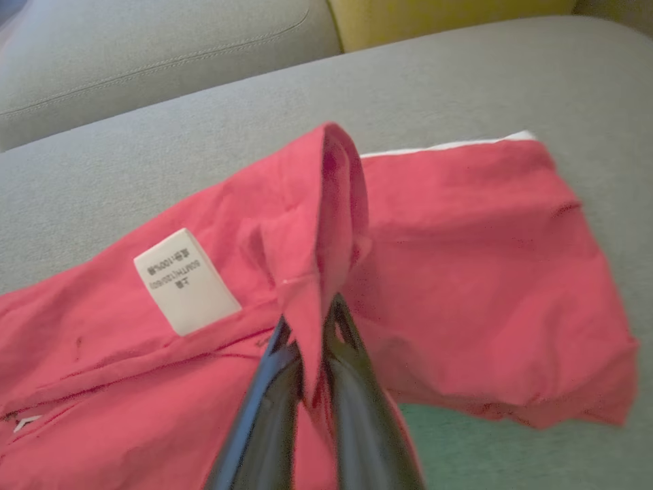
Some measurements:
Query: depth check: the spot at (431, 344) vs the spot at (499, 101), which is farther
Answer in a sentence.
Result: Of the spot at (431, 344) and the spot at (499, 101), the one farther from the camera is the spot at (499, 101).
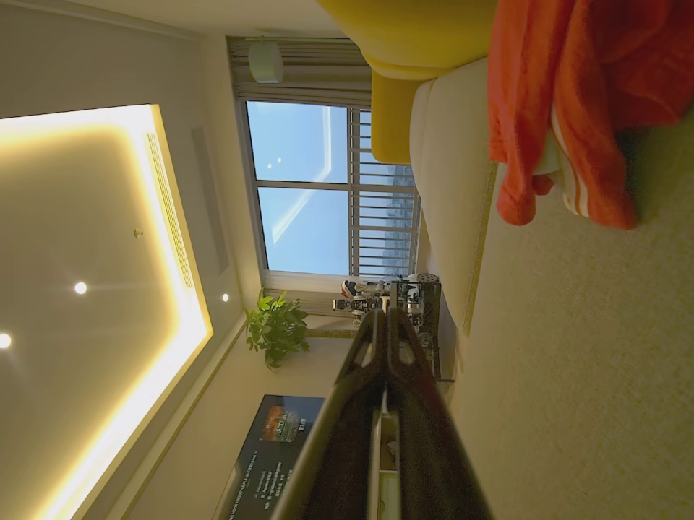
Query: depth check: the garment at (583, 101) vs the spot at (369, 132), which is farther
Answer in a sentence.
Result: Of the garment at (583, 101) and the spot at (369, 132), the one farther from the camera is the spot at (369, 132).
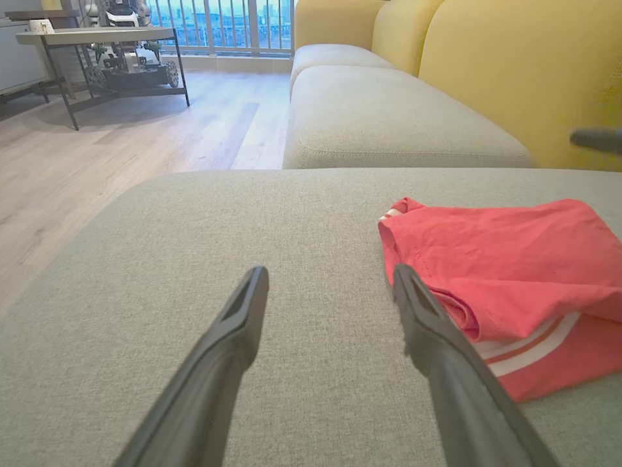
Query: depth check: the garment at (536, 272) vs the spot at (282, 183), which is farther
Answer in a sentence.
Result: Of the garment at (536, 272) and the spot at (282, 183), the one farther from the camera is the spot at (282, 183).
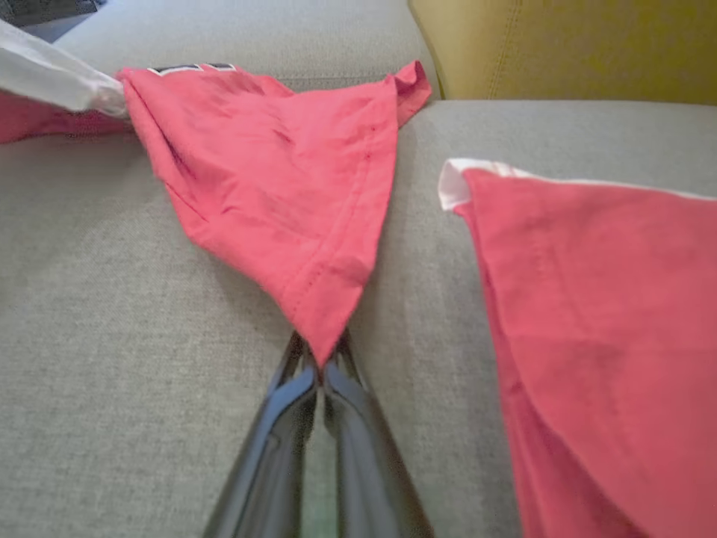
Query: depth check: the spot at (99, 306) vs the spot at (627, 122), which is farther
Answer in a sentence.
Result: Of the spot at (99, 306) and the spot at (627, 122), the one farther from the camera is the spot at (627, 122).
